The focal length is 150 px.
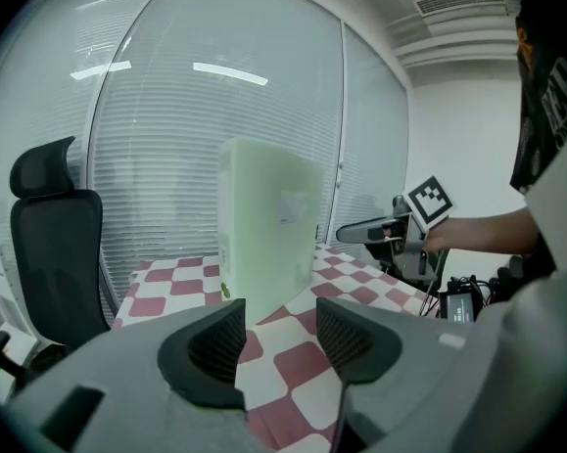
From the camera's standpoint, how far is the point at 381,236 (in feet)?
0.696

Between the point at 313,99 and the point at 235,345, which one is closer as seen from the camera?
the point at 235,345

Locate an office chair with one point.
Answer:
[52, 246]

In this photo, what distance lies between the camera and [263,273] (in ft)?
0.833

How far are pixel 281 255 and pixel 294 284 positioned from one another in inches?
4.24

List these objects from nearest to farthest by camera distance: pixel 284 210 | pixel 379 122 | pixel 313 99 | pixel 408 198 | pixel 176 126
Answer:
pixel 408 198 < pixel 284 210 < pixel 176 126 < pixel 313 99 < pixel 379 122

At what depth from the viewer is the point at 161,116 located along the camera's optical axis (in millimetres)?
346

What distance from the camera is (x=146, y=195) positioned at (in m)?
0.395

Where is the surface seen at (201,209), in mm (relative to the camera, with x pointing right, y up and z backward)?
(-306, 63, -507)

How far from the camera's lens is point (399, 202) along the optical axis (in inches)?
8.85

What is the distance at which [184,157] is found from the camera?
430mm

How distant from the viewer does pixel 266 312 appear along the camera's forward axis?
0.284 metres

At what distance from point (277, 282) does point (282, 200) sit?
165 mm

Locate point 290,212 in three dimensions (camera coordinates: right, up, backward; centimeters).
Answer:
(1.3, 2.6, -27.3)

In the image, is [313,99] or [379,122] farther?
[379,122]

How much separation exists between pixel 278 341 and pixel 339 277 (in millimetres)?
313

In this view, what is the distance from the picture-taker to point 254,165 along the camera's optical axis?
0.634ft

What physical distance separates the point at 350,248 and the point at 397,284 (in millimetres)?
591
